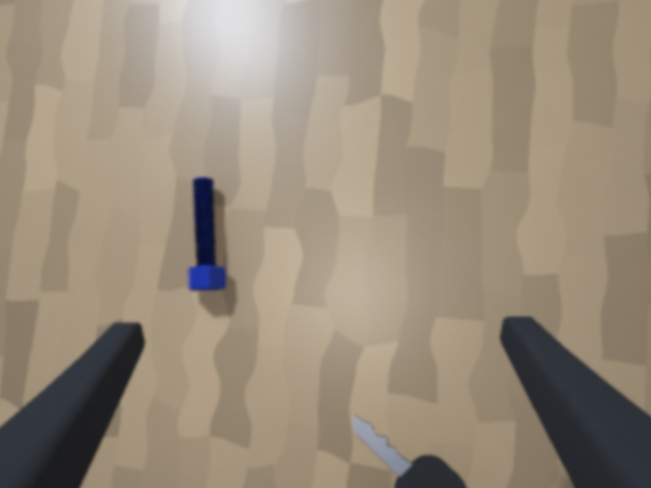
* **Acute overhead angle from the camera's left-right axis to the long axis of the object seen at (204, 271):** 87°
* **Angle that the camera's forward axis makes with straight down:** 10°
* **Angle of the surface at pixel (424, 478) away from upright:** 90°
